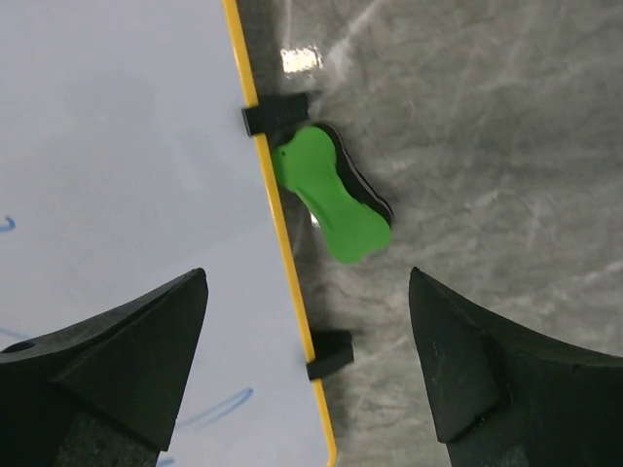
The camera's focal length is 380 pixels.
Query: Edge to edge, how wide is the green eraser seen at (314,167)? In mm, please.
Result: roughly 33 mm
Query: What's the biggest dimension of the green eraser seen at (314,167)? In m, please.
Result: roughly 0.071 m
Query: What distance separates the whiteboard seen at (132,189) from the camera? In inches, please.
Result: roughly 6.6 in
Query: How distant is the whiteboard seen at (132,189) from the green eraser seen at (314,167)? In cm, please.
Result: roughly 8.3 cm
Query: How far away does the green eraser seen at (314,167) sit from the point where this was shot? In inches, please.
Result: roughly 7.4 in
